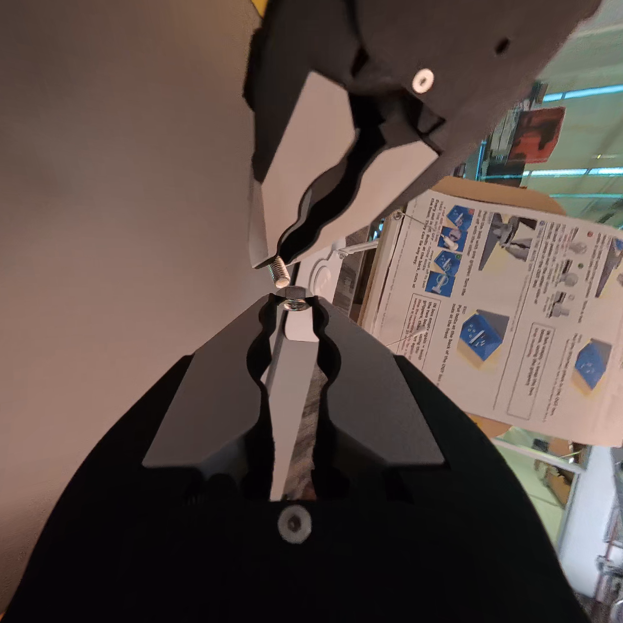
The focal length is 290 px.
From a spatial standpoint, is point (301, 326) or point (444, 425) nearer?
point (444, 425)

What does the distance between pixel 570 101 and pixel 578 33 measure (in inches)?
55.26

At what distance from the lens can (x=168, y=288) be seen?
0.271m

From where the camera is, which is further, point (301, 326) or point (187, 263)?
point (301, 326)

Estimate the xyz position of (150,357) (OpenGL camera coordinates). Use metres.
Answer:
(-0.155, -0.045, -0.268)

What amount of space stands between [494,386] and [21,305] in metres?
0.496

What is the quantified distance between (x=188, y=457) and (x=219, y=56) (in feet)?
1.141

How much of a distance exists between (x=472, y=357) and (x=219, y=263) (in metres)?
0.351

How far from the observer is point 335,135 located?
0.106 metres

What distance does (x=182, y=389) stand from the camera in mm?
79

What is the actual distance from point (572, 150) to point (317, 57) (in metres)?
5.577

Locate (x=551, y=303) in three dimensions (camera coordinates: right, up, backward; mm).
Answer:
(315, 9, -399)

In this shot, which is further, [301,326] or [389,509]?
[301,326]

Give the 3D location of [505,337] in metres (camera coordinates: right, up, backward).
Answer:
(0.258, -0.036, -0.401)

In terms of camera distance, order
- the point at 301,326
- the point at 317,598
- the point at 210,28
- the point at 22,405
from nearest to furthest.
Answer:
the point at 317,598, the point at 22,405, the point at 210,28, the point at 301,326

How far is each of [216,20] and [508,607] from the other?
0.393 meters

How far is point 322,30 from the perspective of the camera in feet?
0.268

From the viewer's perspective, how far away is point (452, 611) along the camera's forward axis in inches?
1.58

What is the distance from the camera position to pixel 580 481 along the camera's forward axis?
2.935 meters

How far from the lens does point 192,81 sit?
10.07 inches

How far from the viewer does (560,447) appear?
12.363 ft

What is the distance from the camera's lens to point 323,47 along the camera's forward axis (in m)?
0.085

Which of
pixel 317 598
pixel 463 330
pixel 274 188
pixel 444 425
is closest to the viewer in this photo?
pixel 317 598
